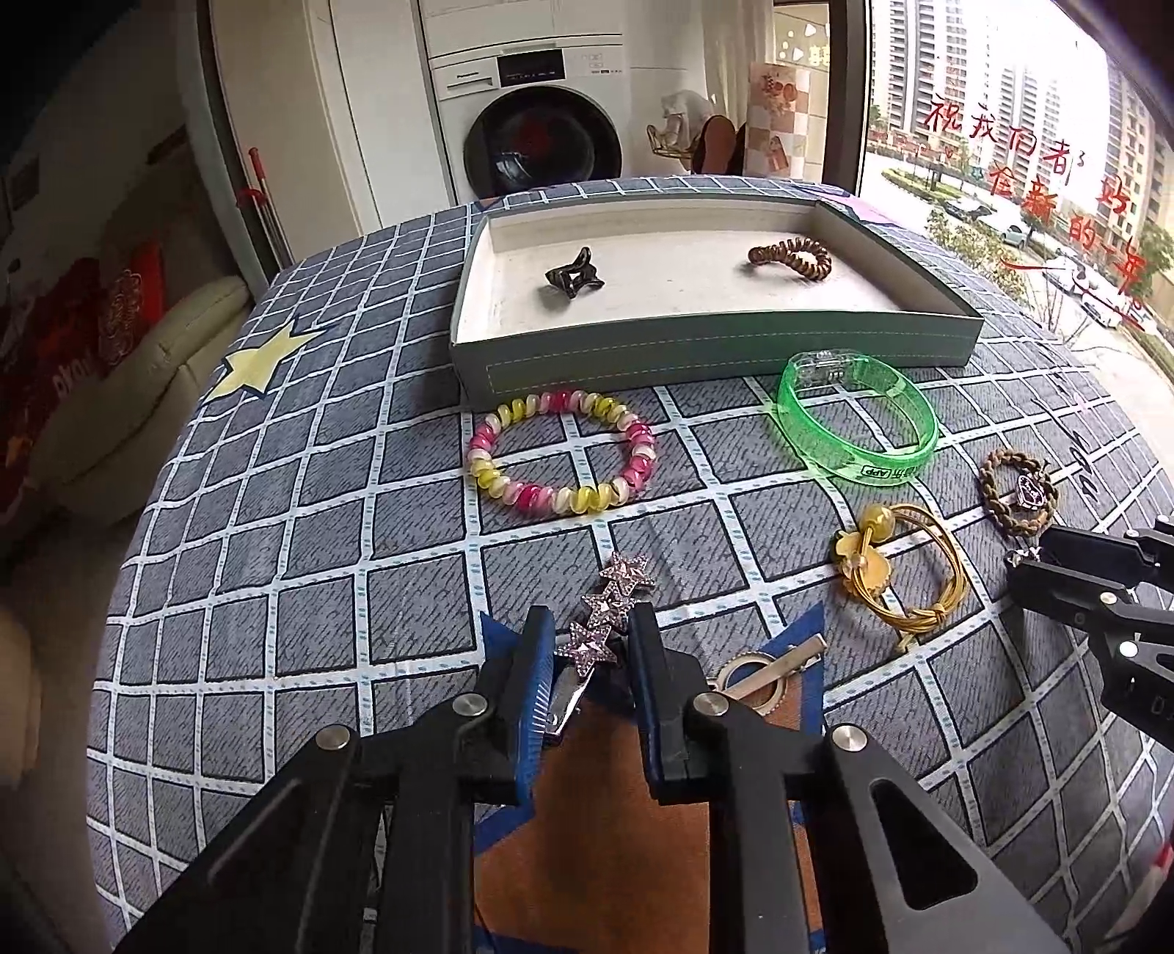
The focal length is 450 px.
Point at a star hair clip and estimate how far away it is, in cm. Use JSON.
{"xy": [625, 574], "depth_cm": 14.0}
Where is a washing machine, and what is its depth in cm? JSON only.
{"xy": [532, 114], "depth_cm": 93.2}
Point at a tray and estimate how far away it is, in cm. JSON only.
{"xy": [687, 286], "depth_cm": 24.8}
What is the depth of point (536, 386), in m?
0.187
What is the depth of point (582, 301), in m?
0.245
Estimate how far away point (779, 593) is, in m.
0.131
